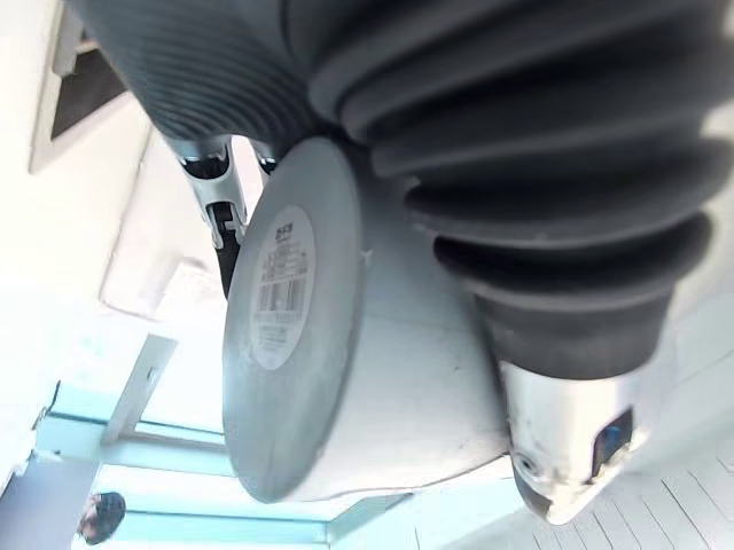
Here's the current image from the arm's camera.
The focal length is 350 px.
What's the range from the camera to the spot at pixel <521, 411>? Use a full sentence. From the look of it, the spot at pixel <521, 411> is 3.0 in from the camera.
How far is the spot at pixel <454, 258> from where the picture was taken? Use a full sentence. The camera depth at the spot at pixel <454, 258> is 2.6 in.
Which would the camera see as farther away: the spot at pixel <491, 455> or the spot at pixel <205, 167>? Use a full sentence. Of the spot at pixel <491, 455> and the spot at pixel <205, 167>, the more distant from the viewpoint is the spot at pixel <205, 167>.
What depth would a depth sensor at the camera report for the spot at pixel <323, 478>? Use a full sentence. The spot at pixel <323, 478> has a depth from the camera of 2.7 in.
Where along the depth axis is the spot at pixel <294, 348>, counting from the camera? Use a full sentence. The camera is separated from the spot at pixel <294, 348> by 3.1 in.
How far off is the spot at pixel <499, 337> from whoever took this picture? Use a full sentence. From the look of it, the spot at pixel <499, 337> is 2.8 in from the camera.
